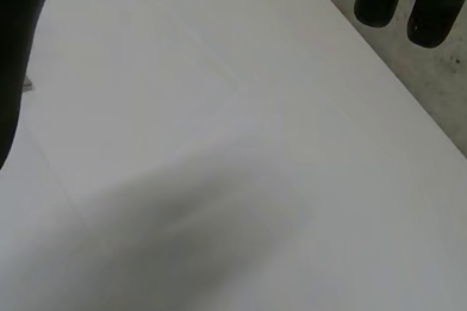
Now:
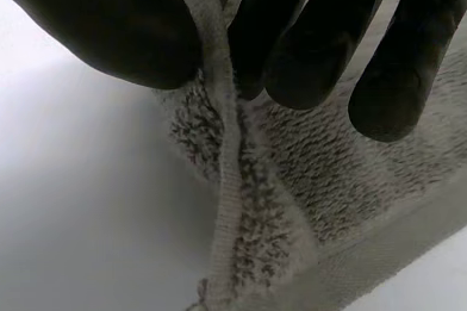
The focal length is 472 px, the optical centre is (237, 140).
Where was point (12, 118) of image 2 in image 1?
out of view
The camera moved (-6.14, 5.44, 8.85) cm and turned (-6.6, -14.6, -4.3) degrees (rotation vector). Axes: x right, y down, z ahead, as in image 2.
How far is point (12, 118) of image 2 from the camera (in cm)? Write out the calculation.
Same point in image 1: out of view, so can't triangulate
Depth: about 14.0 cm
